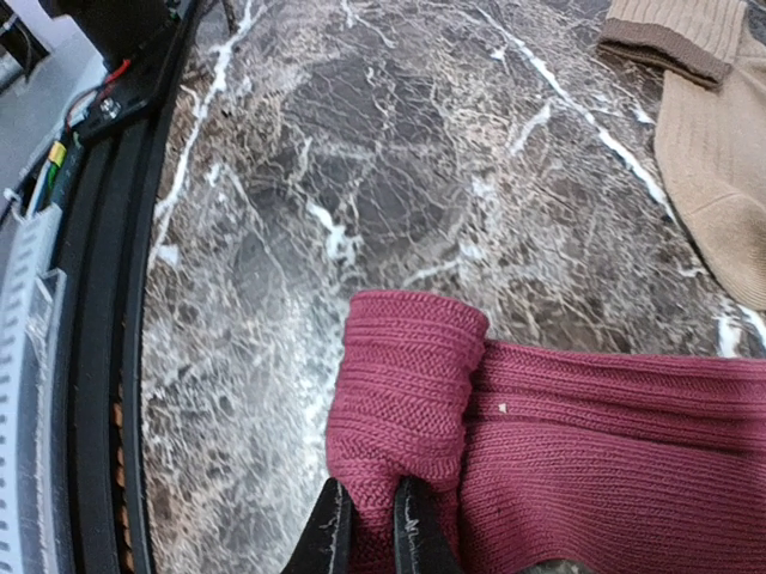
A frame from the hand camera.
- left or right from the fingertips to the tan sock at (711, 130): right
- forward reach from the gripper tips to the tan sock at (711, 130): 7.1 cm
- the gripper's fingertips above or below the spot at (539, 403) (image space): below
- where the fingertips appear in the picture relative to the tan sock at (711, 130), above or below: below
